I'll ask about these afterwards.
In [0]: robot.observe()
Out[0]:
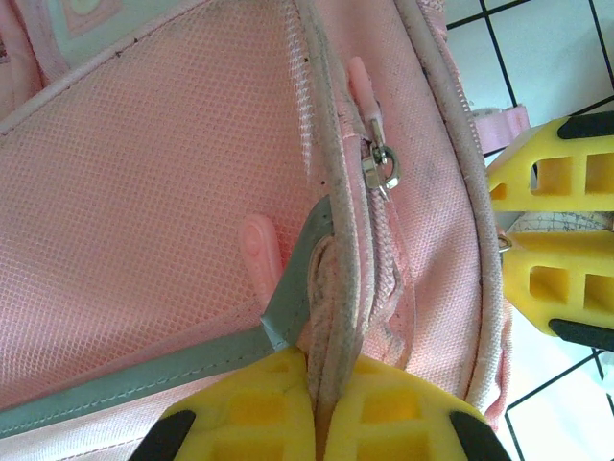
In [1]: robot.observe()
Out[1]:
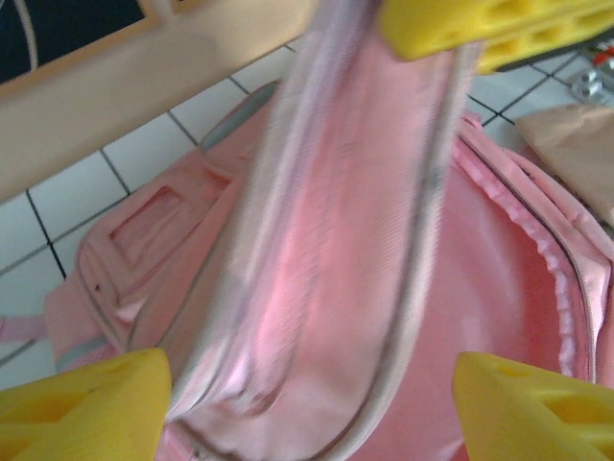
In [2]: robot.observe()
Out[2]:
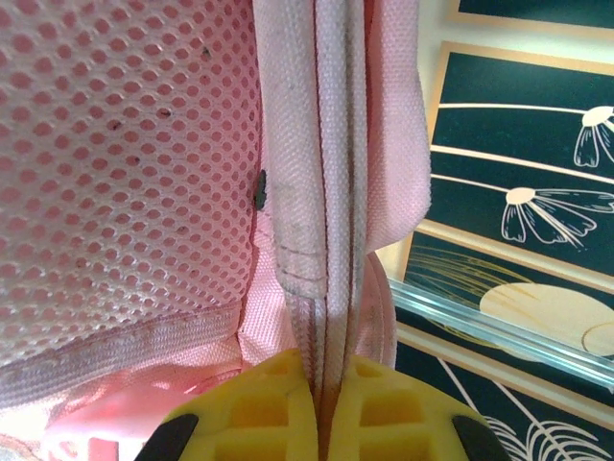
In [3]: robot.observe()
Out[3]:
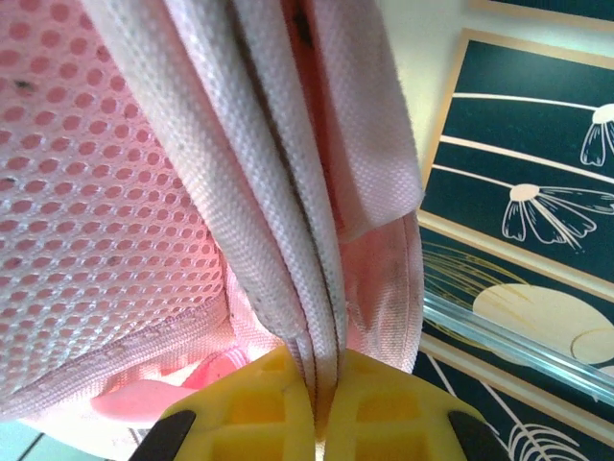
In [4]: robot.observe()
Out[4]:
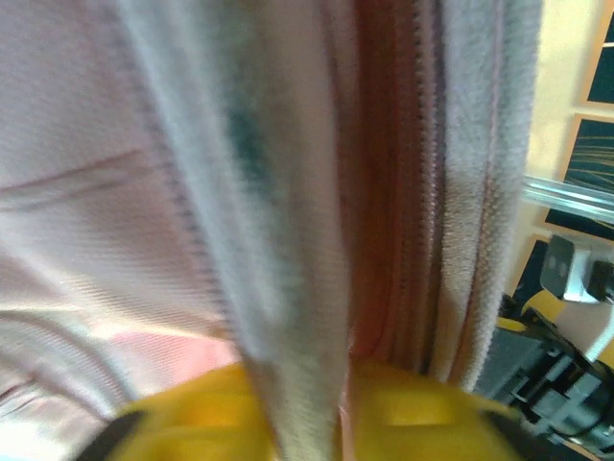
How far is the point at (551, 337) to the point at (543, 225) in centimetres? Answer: ~68.3 cm.
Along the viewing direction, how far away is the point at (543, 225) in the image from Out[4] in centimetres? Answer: ~80.5 cm.
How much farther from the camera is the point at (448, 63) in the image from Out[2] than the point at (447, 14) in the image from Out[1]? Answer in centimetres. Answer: 34.1 cm.
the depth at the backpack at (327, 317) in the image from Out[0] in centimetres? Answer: ~7.7 cm.
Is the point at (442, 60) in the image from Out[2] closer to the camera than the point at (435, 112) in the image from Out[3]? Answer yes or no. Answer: Yes.
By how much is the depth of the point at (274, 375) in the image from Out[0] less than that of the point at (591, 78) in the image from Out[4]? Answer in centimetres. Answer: 46.4 cm.
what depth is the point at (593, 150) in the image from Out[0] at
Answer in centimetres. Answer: ~10.3 cm.
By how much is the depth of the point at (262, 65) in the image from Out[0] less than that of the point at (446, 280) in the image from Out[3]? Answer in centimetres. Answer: 69.3 cm.
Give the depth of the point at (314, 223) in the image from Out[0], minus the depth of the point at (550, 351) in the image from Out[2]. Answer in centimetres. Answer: -68.6 cm.
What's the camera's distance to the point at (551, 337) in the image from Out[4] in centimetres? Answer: ~23.0 cm.
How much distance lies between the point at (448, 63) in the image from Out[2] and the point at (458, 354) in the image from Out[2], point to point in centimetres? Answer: ~61.9 cm.
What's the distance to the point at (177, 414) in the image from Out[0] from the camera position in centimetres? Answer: ~6.3 cm.
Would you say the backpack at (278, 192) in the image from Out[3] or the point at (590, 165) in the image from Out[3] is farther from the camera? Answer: The point at (590, 165) in the image from Out[3].
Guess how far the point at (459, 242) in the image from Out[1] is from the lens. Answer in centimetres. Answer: ~27.0 cm.
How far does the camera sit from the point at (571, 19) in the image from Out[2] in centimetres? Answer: ~35.0 cm.
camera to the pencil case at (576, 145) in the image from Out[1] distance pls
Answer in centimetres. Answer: ~36.6 cm.
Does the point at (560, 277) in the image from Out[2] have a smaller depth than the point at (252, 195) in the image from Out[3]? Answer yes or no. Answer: No.
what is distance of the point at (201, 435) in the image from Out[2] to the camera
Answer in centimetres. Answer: ~6.6 cm.
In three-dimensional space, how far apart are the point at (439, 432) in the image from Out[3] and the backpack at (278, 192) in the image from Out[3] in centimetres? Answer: ~4.9 cm.
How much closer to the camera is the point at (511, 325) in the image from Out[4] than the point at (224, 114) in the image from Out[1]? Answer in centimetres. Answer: 25.8 cm.
